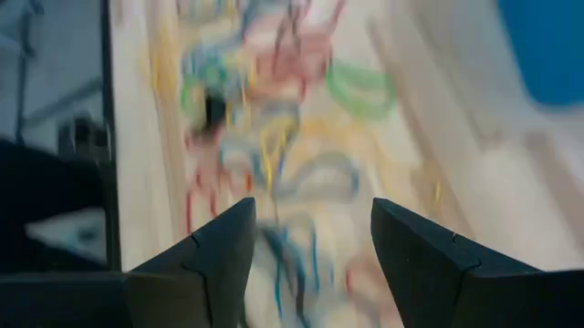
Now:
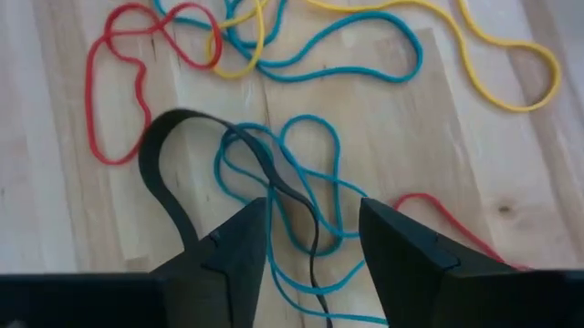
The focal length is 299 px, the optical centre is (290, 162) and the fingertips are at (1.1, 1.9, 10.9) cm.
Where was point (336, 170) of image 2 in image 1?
[314, 250]
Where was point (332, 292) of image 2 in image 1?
out of view
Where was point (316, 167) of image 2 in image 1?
[303, 249]
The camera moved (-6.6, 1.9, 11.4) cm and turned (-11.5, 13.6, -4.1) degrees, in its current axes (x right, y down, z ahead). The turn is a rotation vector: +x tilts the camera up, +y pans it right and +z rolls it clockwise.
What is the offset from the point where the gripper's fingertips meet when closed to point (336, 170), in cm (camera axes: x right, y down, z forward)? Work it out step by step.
Match in image 1: (314, 250)
Lens distortion: small
Corrected for the turn = (314, 250) rotated by (11.5, -13.6, 4.1) degrees = (239, 187)
Disparity in x = 239 - 336 = -97 px
Pixels from centre = 239 - 290 = -51 px
Depth = (focal length * move right - pixels from centre * move ahead) / disparity = (299 * (-6.6) - (-51) * 11.4) / (-97) = (-1973.4 - (-581.4)) / (-97) = -1392 / (-97) = 14.4 cm
Right of the camera = (x - centre x) * depth / focal length = (336 - 290) * 14.4 / 299 = 2.2 cm
Down from the camera = (y - centre y) * depth / focal length = (170 - 162) * 14.4 / 299 = 0.4 cm
From the fingertips = (right, down, depth) - fingertips = (2.2, 0.4, 14.4) - (1.1, 1.9, 10.9) = (1.1, -1.5, 3.5) cm
If I closed now, would that point be between the fingertips? no
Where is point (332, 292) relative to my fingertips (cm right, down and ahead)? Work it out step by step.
Match in image 1: out of view, so can't triangulate
Depth ~ 14.0 cm
Right of the camera = (x - centre x) * depth / focal length = (332 - 290) * 14.0 / 299 = 2.0 cm
Down from the camera = (y - centre y) * depth / focal length = (292 - 162) * 14.0 / 299 = 6.1 cm
From the fingertips = (right, down, depth) - fingertips = (2.0, 6.1, 14.0) - (1.1, 1.9, 10.9) = (0.9, 4.2, 3.1) cm
If I closed now, would that point be between the fingertips? no
